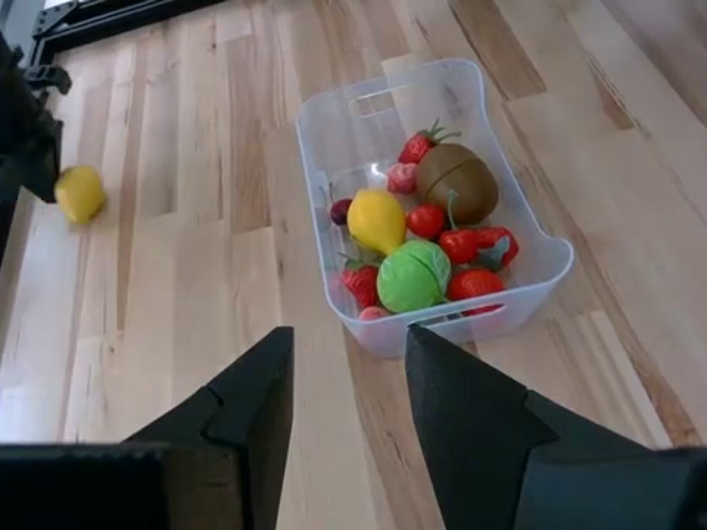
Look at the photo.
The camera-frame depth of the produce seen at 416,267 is 30.3 cm.
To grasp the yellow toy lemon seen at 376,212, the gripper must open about 4.0 cm.
